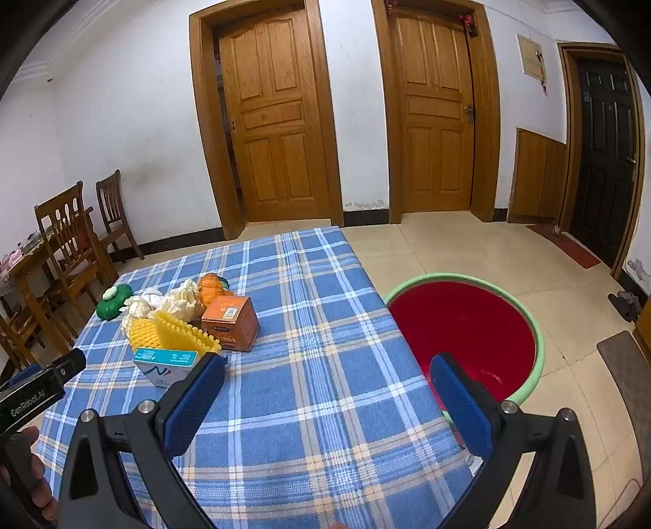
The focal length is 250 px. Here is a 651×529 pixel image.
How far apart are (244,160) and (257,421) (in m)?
2.167

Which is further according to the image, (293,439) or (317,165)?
(317,165)

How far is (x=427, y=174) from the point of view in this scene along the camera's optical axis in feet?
6.115

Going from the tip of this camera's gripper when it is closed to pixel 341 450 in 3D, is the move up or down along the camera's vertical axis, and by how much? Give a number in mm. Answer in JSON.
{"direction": "down", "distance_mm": 97}

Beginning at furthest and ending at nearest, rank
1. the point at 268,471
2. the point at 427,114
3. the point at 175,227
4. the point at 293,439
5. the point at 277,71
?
the point at 175,227 > the point at 427,114 > the point at 277,71 > the point at 293,439 > the point at 268,471

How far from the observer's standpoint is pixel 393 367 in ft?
0.754

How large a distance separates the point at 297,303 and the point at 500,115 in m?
2.183

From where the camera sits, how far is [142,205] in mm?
1732

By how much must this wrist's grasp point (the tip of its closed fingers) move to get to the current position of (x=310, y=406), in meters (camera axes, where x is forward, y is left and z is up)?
(0.076, 0.016, -0.075)

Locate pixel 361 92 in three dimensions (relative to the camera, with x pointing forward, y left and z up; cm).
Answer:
(131.4, -23.3, 128.1)

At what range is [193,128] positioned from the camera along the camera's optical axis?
4.661ft

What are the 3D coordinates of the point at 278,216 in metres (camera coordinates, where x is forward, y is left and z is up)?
(2.158, 0.433, 0.596)

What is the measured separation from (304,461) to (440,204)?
2.298 meters

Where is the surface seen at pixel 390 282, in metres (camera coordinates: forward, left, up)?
(1.284, -0.337, 0.001)

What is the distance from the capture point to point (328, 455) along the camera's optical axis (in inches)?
6.47

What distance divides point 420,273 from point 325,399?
123.8cm

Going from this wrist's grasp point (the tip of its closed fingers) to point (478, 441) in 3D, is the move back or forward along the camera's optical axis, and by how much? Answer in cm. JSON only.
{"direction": "back", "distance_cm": 7.0}

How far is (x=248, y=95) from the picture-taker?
1.543 metres

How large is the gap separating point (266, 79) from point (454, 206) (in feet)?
6.485

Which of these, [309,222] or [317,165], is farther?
[309,222]

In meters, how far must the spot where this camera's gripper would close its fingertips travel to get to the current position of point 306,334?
0.155

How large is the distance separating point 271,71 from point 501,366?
2.211 m

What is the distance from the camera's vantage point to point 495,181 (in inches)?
63.90

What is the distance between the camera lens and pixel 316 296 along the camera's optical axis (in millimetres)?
338

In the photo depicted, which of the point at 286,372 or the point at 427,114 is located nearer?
the point at 286,372

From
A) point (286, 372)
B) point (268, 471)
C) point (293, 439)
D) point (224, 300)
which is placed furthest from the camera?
point (224, 300)

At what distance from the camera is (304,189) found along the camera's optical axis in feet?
6.487
